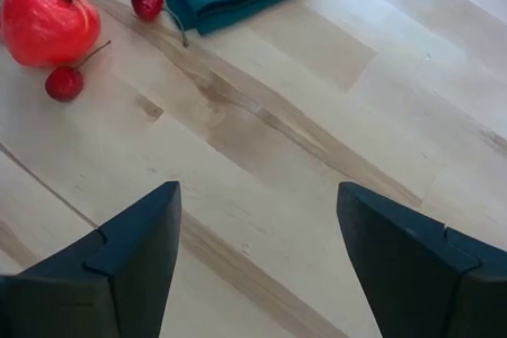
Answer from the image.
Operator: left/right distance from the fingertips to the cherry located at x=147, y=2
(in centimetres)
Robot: 7.2 to the left
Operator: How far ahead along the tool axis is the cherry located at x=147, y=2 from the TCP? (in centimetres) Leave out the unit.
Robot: 17.4
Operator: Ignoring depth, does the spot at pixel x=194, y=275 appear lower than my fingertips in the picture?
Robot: yes
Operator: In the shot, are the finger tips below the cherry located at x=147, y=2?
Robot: yes
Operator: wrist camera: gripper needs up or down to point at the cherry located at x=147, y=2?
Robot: up
